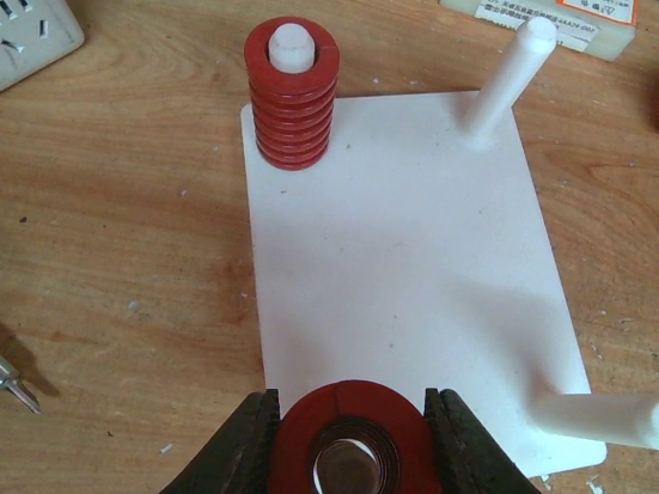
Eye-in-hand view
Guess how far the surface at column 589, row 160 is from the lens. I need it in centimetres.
21.9 cm

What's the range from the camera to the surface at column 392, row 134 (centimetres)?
19.9 cm

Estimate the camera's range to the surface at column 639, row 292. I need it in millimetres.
200 mm

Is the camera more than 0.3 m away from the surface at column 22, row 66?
no

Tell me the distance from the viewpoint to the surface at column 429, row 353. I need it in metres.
0.170 m

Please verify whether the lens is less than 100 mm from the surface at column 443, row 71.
no

